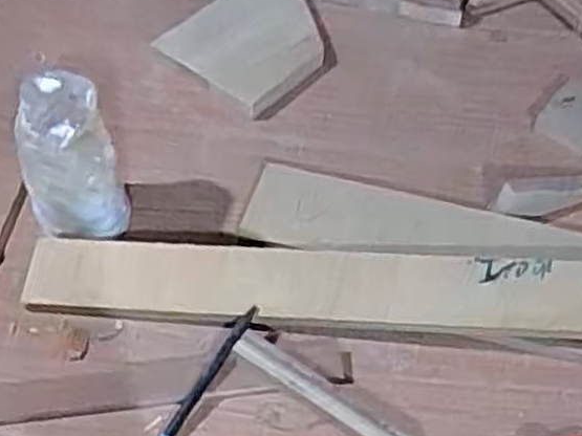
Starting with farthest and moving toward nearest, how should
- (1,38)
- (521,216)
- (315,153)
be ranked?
(1,38) > (315,153) > (521,216)

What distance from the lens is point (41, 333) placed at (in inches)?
21.39

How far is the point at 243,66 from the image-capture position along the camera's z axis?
687 mm

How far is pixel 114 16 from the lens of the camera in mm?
724

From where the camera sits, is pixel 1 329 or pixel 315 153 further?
pixel 315 153

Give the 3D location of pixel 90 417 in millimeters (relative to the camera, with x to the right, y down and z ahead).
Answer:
(-124, 124, 503)

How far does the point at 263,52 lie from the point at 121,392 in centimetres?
31.7

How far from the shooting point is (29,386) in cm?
51.5

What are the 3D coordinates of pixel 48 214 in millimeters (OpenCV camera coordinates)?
(-165, -2, 564)

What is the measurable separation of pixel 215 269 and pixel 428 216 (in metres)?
0.159

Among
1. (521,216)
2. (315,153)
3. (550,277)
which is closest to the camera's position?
(550,277)

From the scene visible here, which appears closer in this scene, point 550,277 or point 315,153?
point 550,277

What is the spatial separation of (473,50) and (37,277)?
41.8 cm

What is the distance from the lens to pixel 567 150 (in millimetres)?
628

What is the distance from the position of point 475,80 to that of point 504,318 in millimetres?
260

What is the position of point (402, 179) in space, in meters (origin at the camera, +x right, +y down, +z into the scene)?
(0.084, -0.028, 0.611)

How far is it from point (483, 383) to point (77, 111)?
0.319m

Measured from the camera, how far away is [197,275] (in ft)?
1.784

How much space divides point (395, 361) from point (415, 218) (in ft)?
0.360

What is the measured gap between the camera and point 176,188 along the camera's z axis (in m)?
0.618

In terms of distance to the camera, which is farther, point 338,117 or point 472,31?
point 472,31

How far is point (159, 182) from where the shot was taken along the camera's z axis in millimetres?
628

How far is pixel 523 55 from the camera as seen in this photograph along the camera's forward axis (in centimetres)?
71.8
